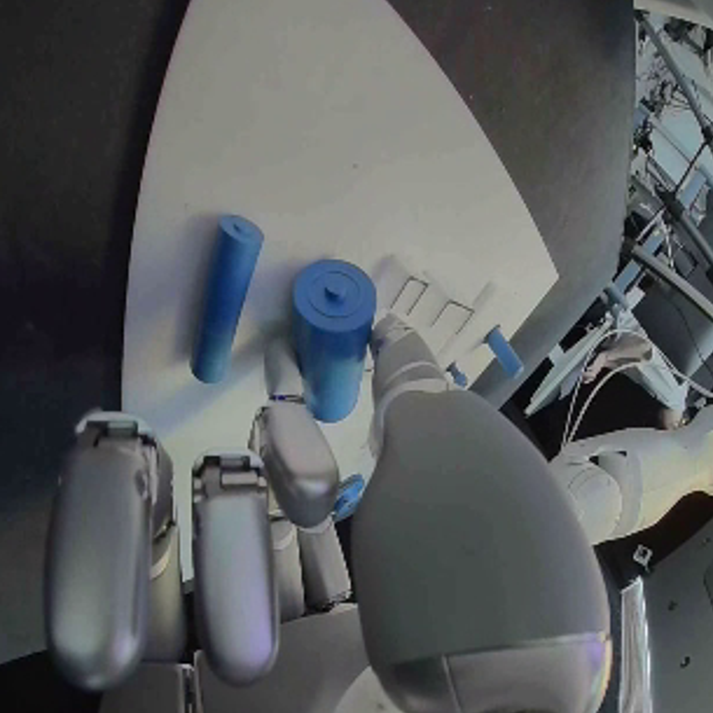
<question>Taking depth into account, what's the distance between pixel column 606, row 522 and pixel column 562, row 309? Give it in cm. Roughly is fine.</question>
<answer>I'd say 28 cm.</answer>
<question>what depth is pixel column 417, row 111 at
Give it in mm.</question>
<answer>Somewhere near 108 mm.</answer>
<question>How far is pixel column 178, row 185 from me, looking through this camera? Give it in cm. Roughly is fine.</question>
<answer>The camera is 8 cm from pixel column 178, row 185.</answer>
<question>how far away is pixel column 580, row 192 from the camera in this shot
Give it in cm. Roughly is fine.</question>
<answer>Estimated at 23 cm.</answer>
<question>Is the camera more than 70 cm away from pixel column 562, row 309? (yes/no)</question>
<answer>No</answer>
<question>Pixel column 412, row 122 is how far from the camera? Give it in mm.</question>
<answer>Approximately 111 mm.</answer>
